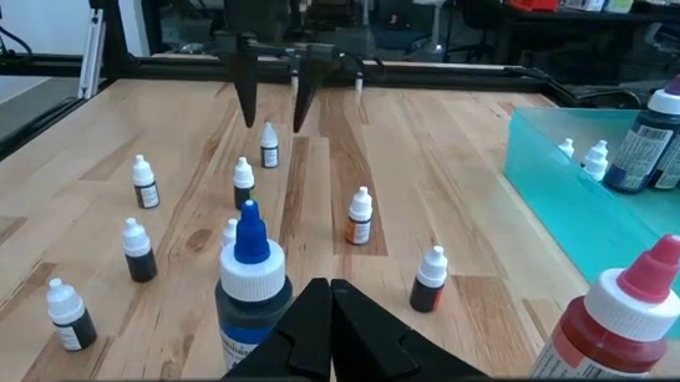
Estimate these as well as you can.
gap between jaw tips and the pink bottle located at 607,344? Give it in cm. No need to be exact.
Answer:
12cm
Give me the range from the camera to the blue bottle located at 659,122. Give it in cm. No need to be exact.
Answer:
37cm
up or down in the cam view to aim at the blue bottle located at 659,122
Answer:
Up
